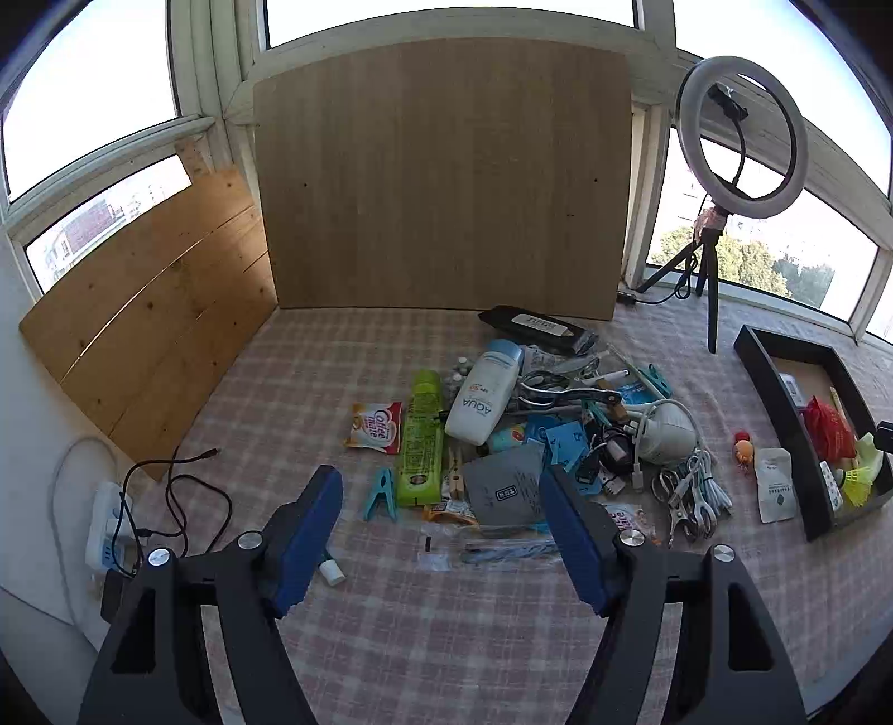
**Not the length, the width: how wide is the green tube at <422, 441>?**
42 mm.

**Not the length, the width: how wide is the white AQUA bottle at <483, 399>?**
47 mm.

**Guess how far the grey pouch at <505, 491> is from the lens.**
280 mm.

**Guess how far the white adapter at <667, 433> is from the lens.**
260 mm.

